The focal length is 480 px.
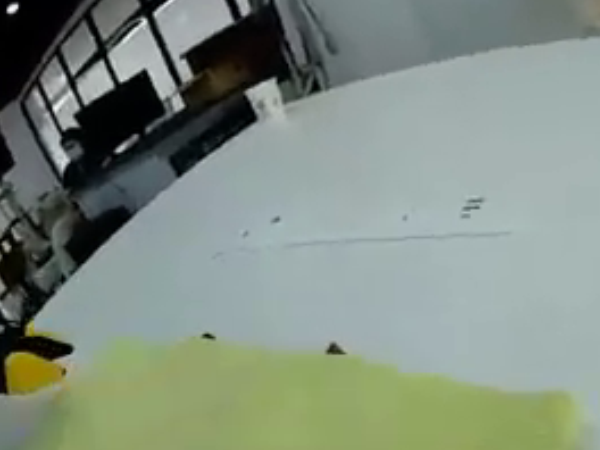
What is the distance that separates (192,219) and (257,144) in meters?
0.27

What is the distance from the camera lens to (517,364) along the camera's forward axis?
7.23 inches

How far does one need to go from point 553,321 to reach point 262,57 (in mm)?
2689

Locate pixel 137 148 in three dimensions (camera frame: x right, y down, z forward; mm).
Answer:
(-923, -444, 2564)

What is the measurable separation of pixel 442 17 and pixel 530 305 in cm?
250.6

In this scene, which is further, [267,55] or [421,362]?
[267,55]

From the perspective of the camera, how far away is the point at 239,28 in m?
3.49

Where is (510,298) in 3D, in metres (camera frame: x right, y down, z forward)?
(0.105, 0.036, 0.222)

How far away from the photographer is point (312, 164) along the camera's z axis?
0.58 meters

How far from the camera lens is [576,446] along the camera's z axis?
5.37 inches

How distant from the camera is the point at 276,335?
0.975 ft

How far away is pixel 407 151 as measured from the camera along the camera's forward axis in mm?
475

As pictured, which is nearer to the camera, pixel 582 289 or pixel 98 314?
pixel 582 289

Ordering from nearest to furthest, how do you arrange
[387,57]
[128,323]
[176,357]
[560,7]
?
1. [176,357]
2. [128,323]
3. [560,7]
4. [387,57]

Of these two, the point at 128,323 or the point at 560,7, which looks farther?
the point at 560,7

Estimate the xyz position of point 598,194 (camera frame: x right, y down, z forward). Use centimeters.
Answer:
(18.7, -2.7, 26.5)

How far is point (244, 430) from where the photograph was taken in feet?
0.72

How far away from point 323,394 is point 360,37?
2539mm

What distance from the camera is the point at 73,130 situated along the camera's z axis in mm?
3194

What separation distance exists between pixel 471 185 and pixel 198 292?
245 mm

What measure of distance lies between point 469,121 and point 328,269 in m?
0.26

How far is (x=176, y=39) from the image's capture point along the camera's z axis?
423.2cm

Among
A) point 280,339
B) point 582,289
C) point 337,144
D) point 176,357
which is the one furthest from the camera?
point 337,144
